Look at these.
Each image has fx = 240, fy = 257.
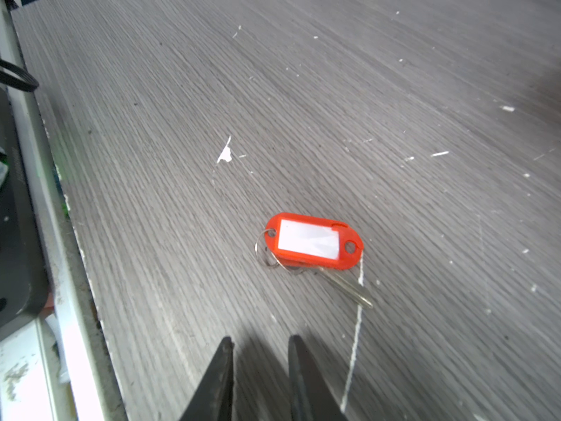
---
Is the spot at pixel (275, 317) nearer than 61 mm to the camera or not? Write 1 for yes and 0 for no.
0
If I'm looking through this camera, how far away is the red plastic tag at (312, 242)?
about 116 mm
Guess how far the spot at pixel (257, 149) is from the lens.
about 152 mm
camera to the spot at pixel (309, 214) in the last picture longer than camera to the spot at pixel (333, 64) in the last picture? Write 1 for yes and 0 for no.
0
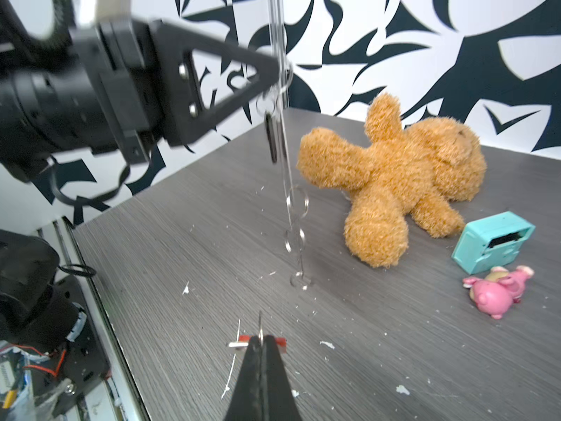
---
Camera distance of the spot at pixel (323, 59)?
about 716 mm
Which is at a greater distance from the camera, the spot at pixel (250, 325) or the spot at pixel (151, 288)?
the spot at pixel (151, 288)
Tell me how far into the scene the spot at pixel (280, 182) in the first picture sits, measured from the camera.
about 141 mm
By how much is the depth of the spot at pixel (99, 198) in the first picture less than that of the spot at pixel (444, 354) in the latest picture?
117 mm
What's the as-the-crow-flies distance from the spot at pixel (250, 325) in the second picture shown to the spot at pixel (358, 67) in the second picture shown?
about 669 mm
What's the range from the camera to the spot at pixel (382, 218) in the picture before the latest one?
about 130 mm
